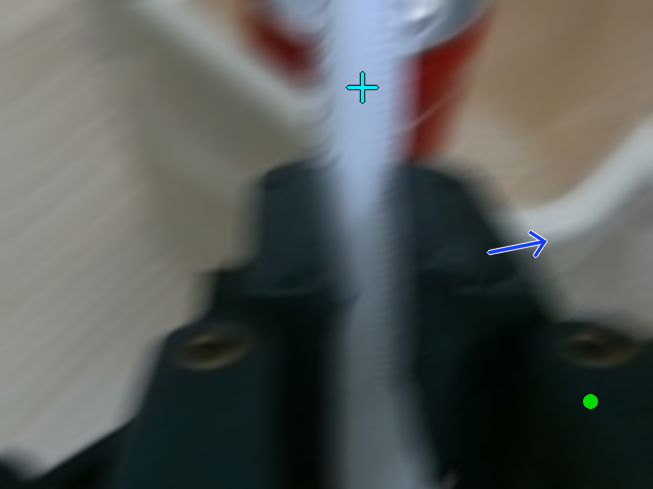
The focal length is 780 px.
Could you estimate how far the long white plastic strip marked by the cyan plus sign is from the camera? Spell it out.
eleven centimetres
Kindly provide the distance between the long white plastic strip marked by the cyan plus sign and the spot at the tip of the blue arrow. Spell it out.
six centimetres
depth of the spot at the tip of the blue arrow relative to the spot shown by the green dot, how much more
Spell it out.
eight centimetres
